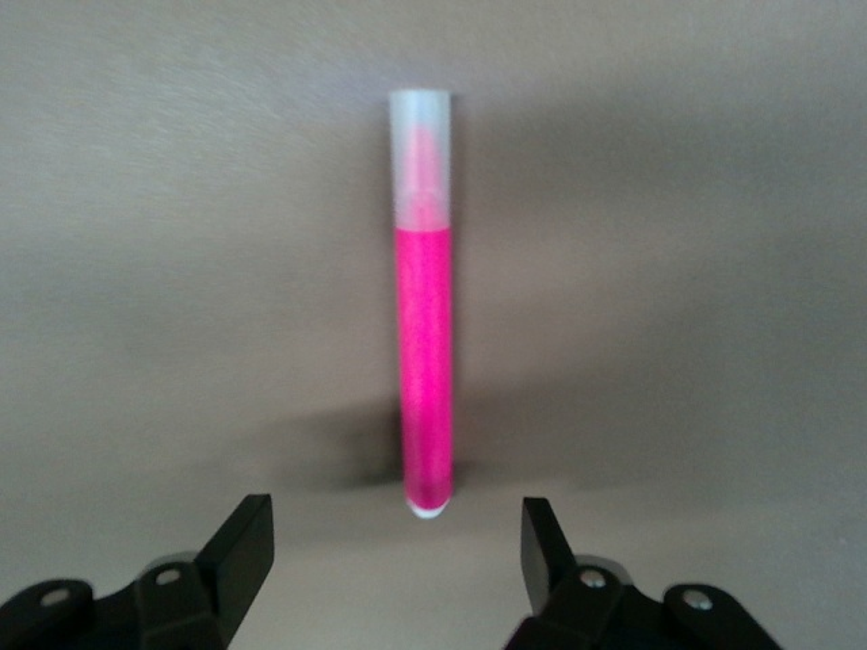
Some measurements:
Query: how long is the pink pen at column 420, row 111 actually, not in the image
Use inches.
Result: The longest visible dimension of the pink pen at column 420, row 111 is 5.2 inches.
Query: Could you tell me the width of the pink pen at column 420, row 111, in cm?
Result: The pink pen at column 420, row 111 has a width of 1.5 centimeters.
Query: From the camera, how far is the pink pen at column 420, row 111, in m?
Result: The depth of the pink pen at column 420, row 111 is 0.132 meters.
